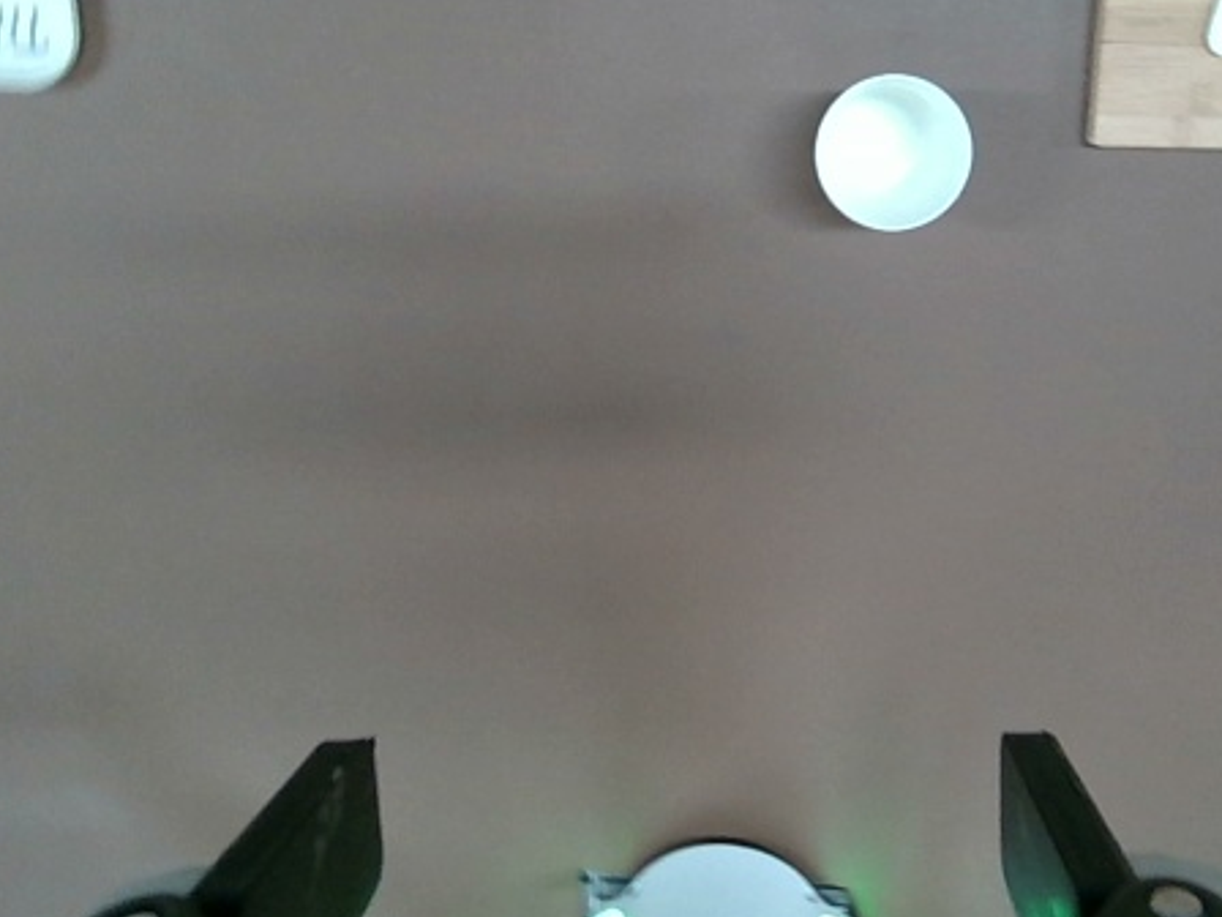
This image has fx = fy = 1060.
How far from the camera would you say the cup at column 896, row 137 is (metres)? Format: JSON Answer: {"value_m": 0.581}
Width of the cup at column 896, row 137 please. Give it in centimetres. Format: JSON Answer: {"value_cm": 8.7}
